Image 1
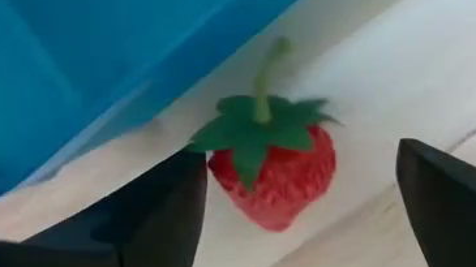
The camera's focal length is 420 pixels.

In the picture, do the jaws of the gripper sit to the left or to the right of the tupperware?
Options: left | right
right
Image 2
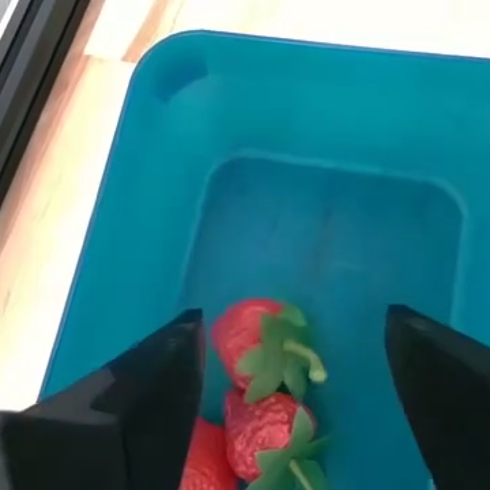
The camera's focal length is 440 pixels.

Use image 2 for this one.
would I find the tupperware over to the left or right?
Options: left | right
right
